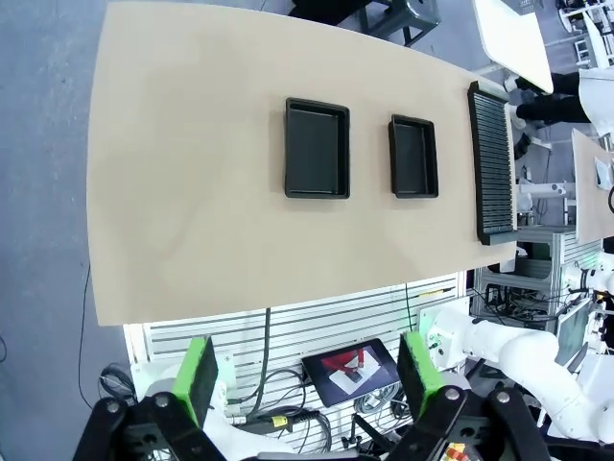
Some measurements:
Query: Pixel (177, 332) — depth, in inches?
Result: 27.7 in.
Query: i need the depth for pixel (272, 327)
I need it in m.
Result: 0.808 m.
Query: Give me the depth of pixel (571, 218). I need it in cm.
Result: 309.2 cm.
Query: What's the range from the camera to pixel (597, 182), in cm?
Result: 156.2 cm.
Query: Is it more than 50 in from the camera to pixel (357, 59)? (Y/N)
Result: N.
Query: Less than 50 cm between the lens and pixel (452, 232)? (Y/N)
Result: N.
